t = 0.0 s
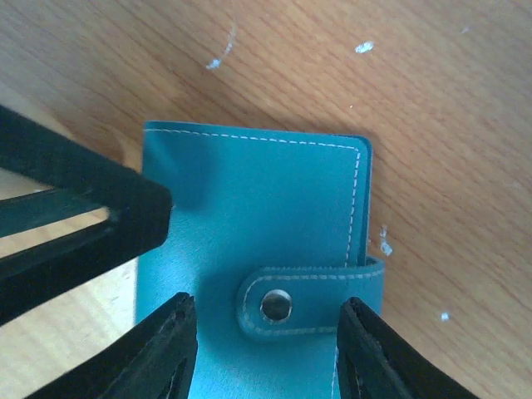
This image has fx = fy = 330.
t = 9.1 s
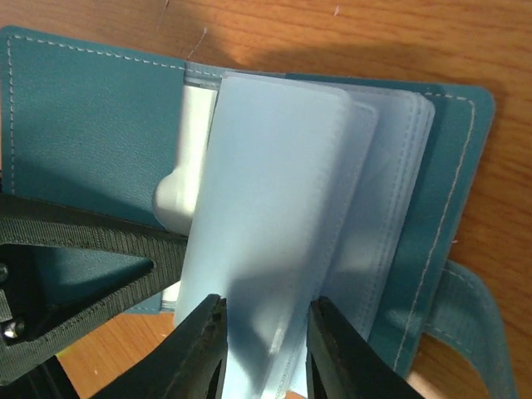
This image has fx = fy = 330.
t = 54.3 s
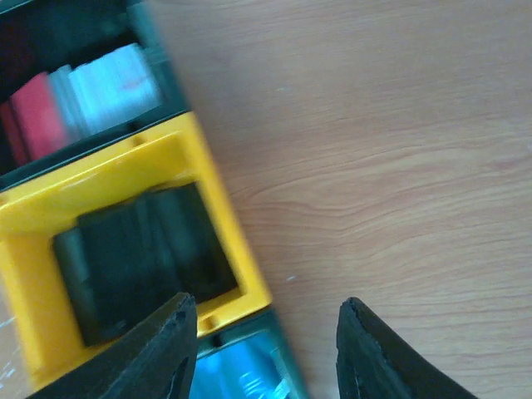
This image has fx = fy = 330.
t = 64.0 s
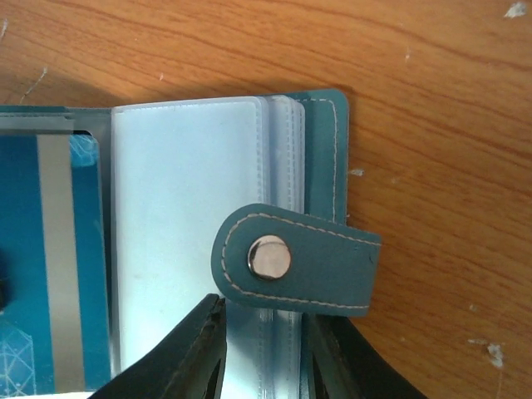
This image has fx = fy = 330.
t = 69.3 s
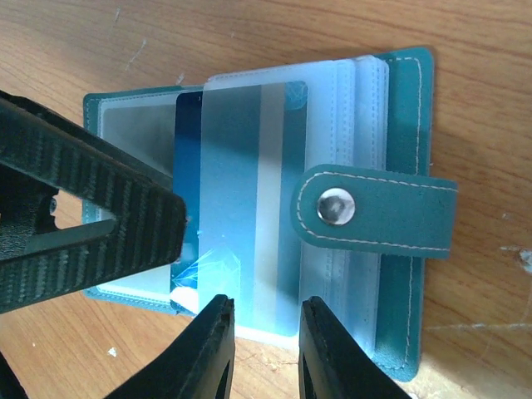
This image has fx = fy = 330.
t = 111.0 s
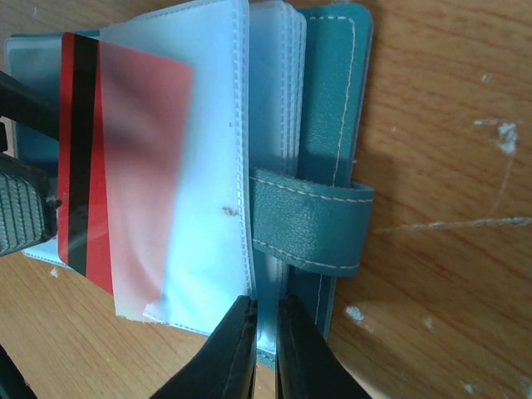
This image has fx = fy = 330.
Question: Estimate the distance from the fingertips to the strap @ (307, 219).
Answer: 34 mm.

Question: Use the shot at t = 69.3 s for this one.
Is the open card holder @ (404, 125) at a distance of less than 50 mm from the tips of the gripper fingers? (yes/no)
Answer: No.

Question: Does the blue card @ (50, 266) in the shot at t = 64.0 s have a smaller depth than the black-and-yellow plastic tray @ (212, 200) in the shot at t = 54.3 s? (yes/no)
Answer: Yes.

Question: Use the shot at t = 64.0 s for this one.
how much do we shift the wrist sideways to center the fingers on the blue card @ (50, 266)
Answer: Left: 67 mm.

